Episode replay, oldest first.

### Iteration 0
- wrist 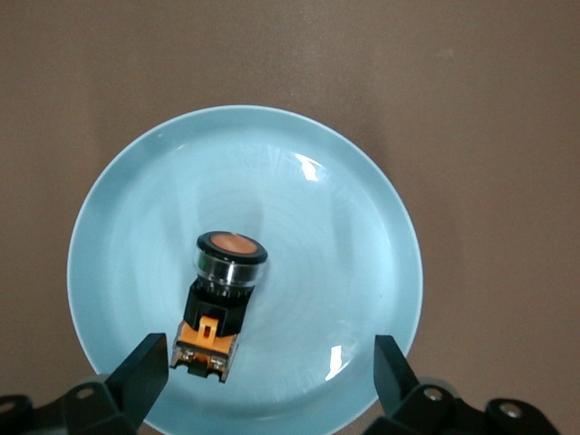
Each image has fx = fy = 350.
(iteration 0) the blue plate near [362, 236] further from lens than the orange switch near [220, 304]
Yes.
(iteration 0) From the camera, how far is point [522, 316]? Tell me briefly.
Maybe 0.203 m.

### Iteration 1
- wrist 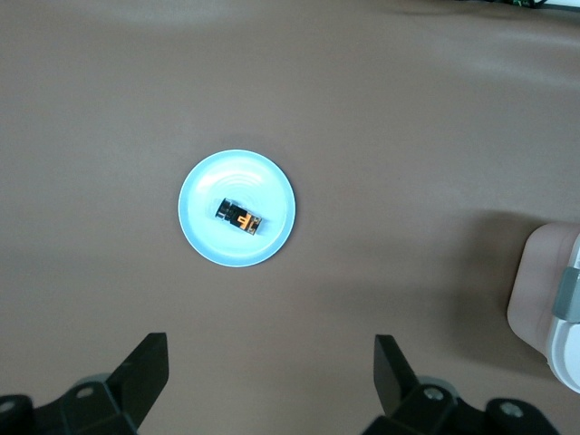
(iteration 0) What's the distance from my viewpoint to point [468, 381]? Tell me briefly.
It's roughly 0.207 m from the lens.
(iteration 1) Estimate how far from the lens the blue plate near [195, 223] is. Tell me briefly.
Roughly 0.574 m from the viewpoint.
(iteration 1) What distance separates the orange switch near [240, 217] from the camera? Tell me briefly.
0.537 m.
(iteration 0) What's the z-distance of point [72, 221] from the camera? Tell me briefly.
About 0.202 m.
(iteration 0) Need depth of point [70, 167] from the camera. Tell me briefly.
That's 0.199 m.
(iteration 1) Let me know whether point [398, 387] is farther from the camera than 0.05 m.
Yes.
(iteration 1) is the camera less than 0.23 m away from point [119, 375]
Yes.
